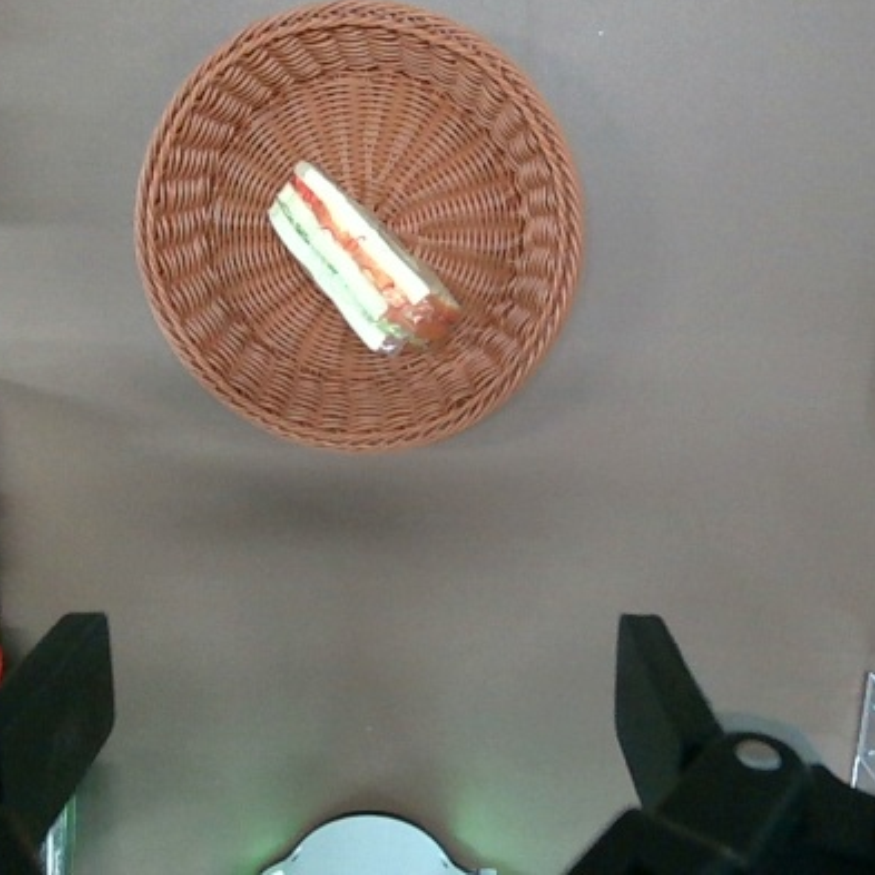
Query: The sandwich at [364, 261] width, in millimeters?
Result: Somewhere near 54 mm.
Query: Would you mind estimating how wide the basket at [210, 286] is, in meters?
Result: The basket at [210, 286]: about 0.291 m.
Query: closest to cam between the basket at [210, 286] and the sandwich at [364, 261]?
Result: The nearer one is the sandwich.
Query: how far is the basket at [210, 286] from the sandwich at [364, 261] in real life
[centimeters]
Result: Straight line: 14.2 cm.
